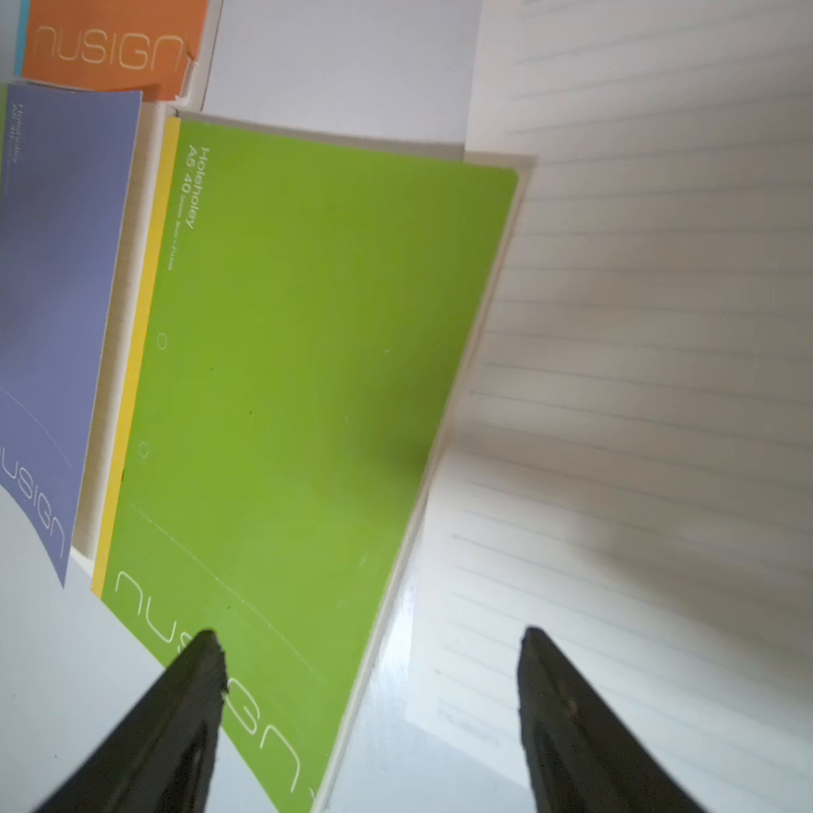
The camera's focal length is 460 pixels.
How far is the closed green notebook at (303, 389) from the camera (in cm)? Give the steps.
Actual span: about 21.6 cm
Edges: (243, 756), (344, 146)
Apparent span = sqrt((344 - 243)^2 + (756 - 146)^2) = 618 px
Depth = focal length * actual span / apparent span = 460 * 21.6 / 618 = 16.1 cm
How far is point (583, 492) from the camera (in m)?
0.118
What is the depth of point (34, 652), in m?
0.262
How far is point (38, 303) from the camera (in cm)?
24.0
